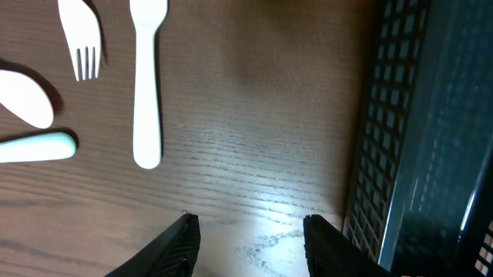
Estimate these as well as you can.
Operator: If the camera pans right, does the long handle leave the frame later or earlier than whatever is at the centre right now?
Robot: Earlier.
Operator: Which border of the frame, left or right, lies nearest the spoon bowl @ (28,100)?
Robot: Left.
